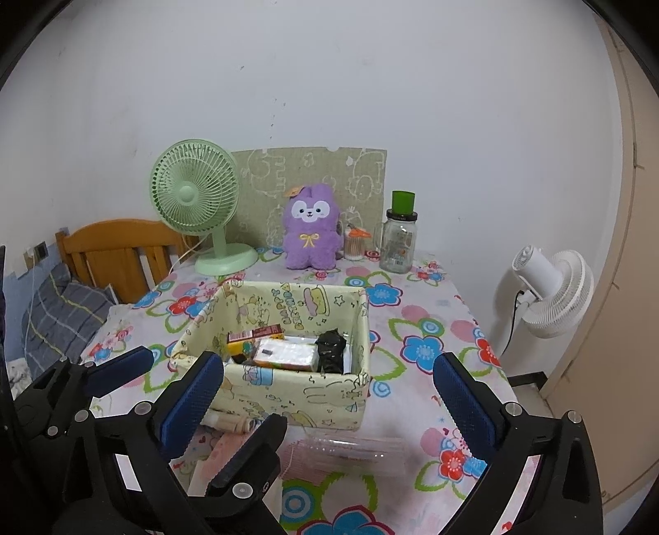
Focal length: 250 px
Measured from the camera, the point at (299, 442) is 234 millimetres away.
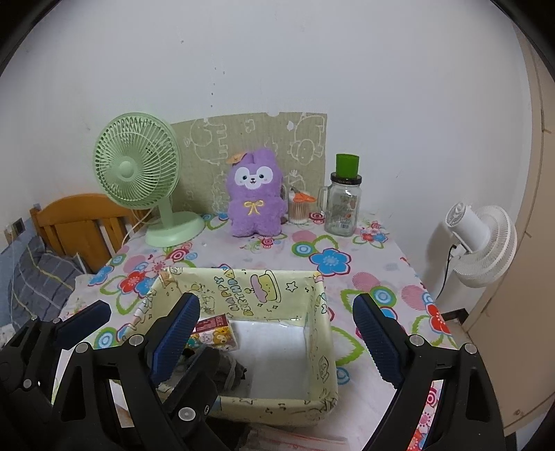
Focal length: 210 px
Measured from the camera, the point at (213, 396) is 78 millimetres away.
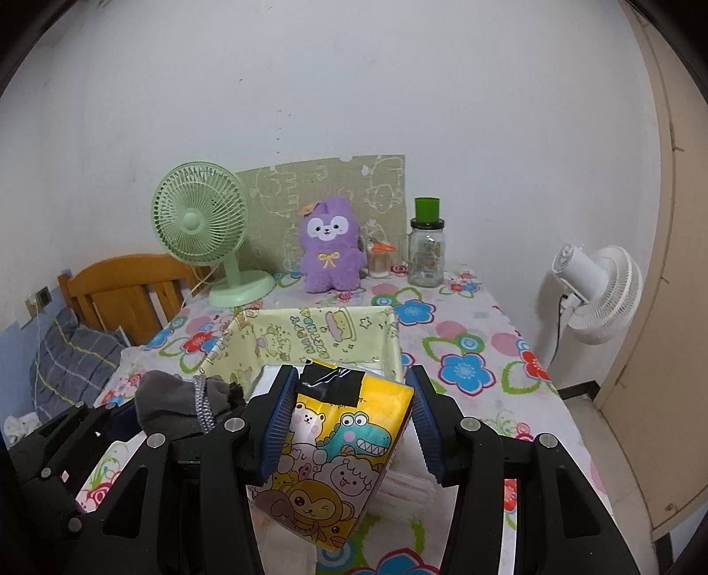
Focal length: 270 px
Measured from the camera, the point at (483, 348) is 378 millimetres away.
